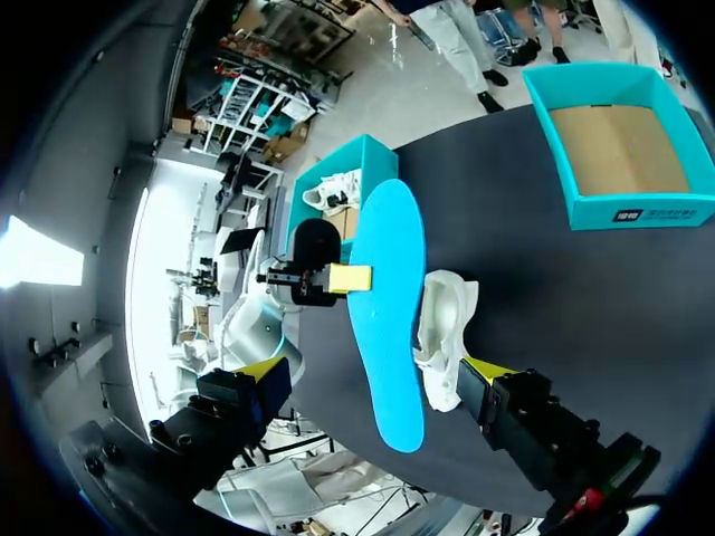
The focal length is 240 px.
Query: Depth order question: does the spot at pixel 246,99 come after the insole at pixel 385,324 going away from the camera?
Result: yes
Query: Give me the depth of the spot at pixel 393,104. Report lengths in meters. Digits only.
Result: 1.786
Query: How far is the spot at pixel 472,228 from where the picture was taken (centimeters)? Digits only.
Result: 46.4
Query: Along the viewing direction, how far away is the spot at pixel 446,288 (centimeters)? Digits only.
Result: 43.6
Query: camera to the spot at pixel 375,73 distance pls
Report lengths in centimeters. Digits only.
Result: 206.0
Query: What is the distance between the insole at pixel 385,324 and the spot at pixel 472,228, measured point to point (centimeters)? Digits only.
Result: 36.6
